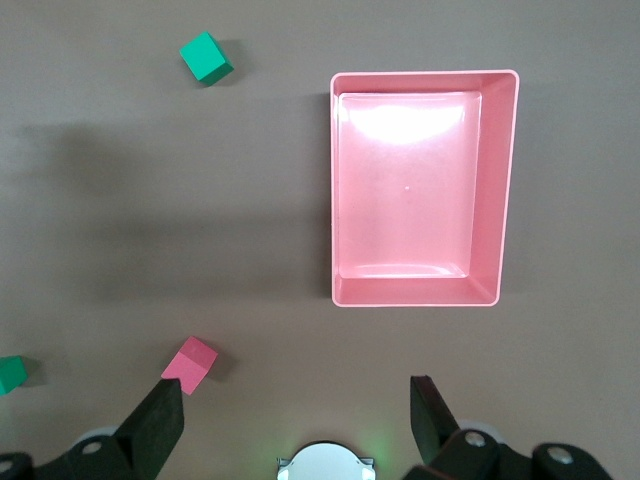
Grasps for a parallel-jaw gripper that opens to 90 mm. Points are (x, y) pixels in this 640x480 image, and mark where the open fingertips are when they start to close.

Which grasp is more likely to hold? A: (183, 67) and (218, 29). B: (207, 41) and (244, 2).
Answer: A

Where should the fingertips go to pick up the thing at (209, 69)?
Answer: [[190, 74], [229, 47]]

